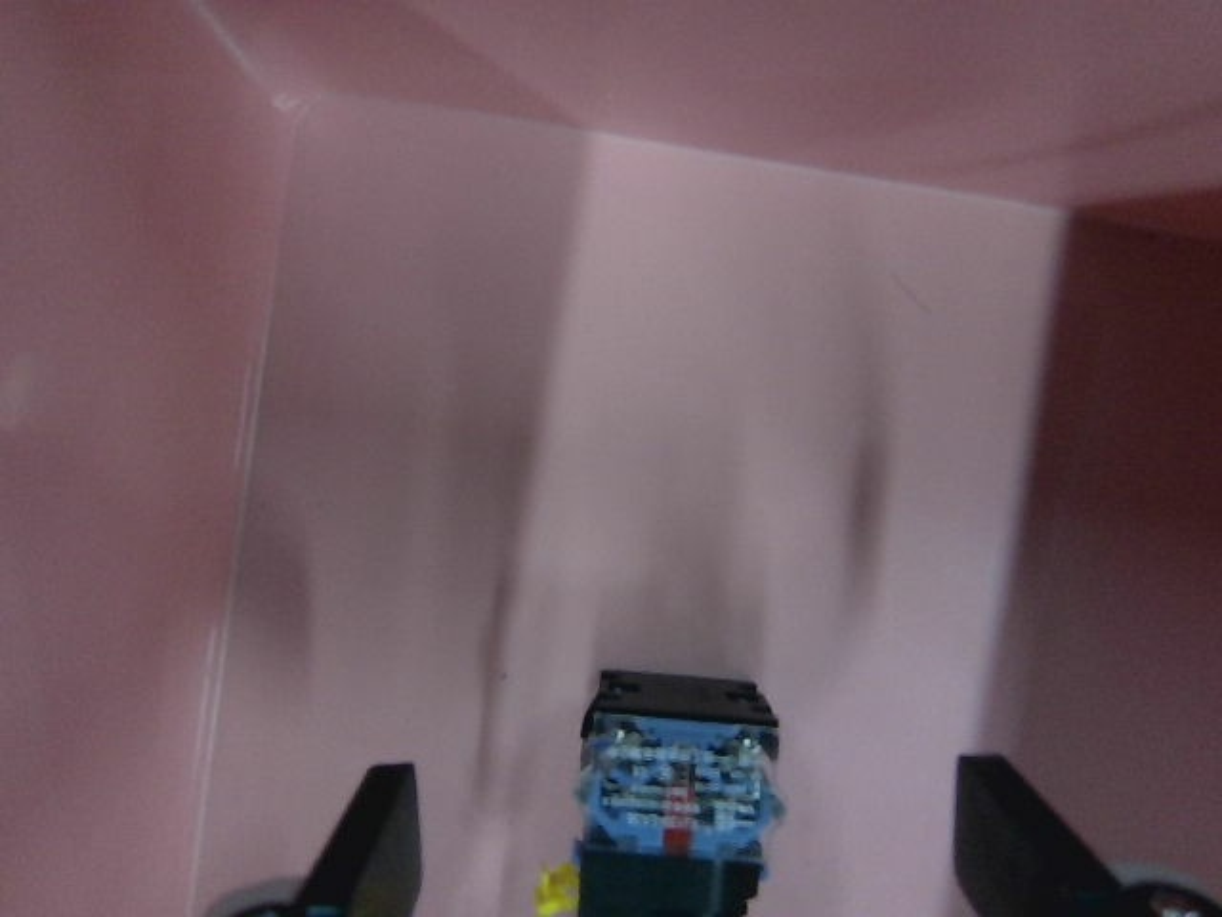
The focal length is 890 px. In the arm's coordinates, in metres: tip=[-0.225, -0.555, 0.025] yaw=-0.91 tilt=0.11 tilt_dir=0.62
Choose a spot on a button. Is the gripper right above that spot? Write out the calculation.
Button: pixel (678, 791)
Spot straight below the gripper: (680, 780)
Offset right in the image ≈ -0.001 m
Offset up in the image ≈ 0.001 m
Image right, in the arm's axes = (cos(yaw), sin(yaw)) = (cos(-0.91), sin(-0.91)) = (0.614, -0.790)
Image up, in the arm's axes = (-sin(yaw), cos(yaw)) = (0.790, 0.614)
Move = offset right × image right + offset up × image up = -0.001 × (0.614, -0.790) + 0.001 × (0.790, 0.614) = (0.000, 0.001) m
Target = tip + move = (-0.225, -0.555) + (0.000, 0.001) = (-0.225, -0.554) m
Distance to move = √(0.000² + 0.001²) = 0.001 m
Lined up (within 0.02 m)? 0.001 < 0.02, so yes
